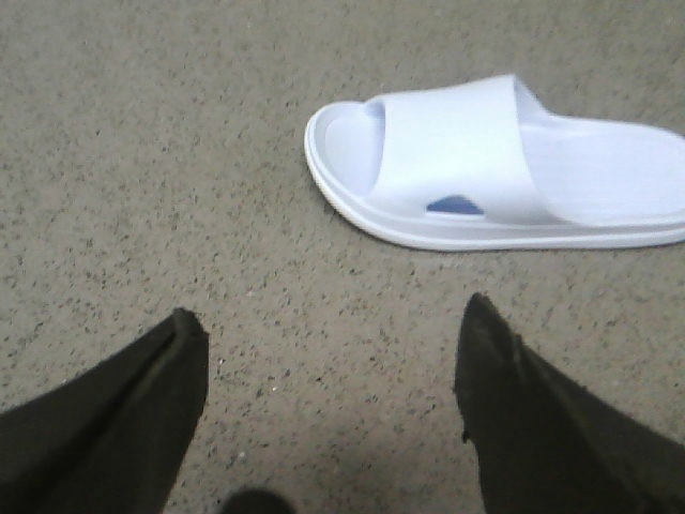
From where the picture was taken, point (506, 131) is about 27.8 cm away.
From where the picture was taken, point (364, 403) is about 25.2 cm away.
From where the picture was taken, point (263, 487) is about 23.1 cm away.
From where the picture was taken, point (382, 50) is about 40.6 cm away.
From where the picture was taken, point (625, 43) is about 41.0 cm away.
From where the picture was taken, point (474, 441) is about 10.5 cm away.
